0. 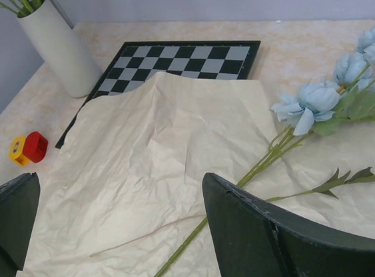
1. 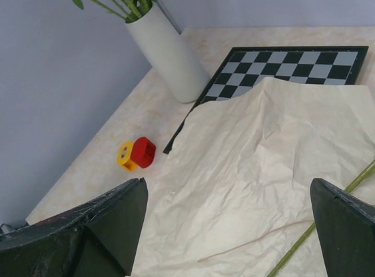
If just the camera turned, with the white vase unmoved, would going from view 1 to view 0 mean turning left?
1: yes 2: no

2: no

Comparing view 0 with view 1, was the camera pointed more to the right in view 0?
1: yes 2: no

1: yes

